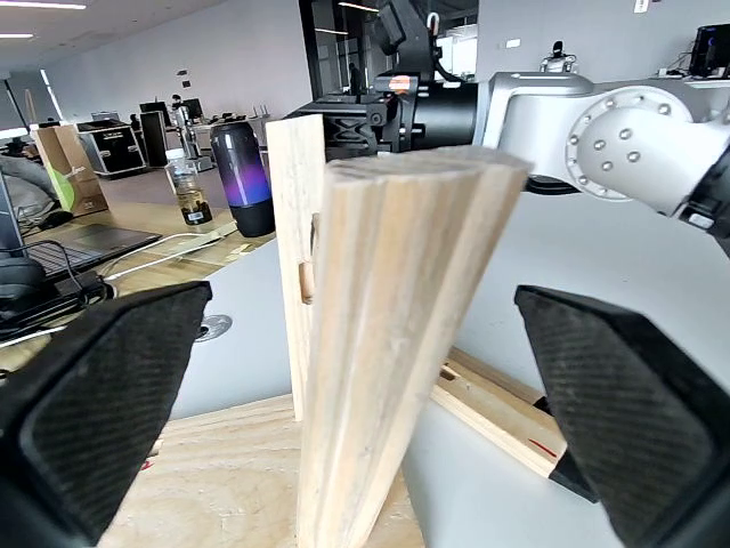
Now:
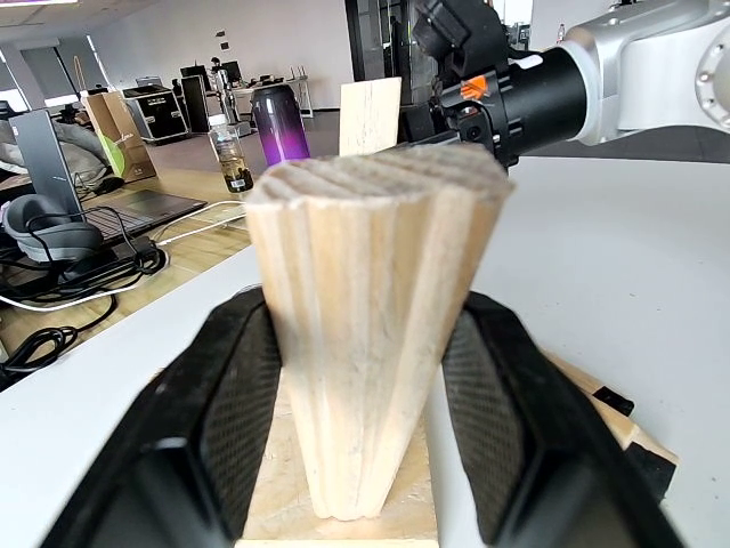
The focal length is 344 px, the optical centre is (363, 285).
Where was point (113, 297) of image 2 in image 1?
[52, 335]
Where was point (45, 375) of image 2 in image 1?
out of view
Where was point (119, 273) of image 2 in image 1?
[60, 311]
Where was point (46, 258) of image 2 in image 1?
out of view
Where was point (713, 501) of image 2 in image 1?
hidden
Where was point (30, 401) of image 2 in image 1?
out of view
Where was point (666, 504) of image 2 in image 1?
hidden
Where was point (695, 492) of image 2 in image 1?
hidden
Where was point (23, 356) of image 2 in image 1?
out of view
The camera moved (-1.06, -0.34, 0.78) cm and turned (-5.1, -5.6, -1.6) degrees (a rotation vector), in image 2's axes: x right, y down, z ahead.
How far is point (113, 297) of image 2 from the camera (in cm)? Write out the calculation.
Same point in image 1: (52, 335)
Lens distortion: small
With the camera's turn undone = (52, 335) rotated by (5.1, 5.6, 1.6) degrees = (110, 294)
Disparity in x = 110 − 113 = -3 px, too small to triangulate
Depth ≈ 49.6 cm
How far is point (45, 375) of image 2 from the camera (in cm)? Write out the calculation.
Same point in image 1: out of view, so can't triangulate
Depth ≈ 36.5 cm
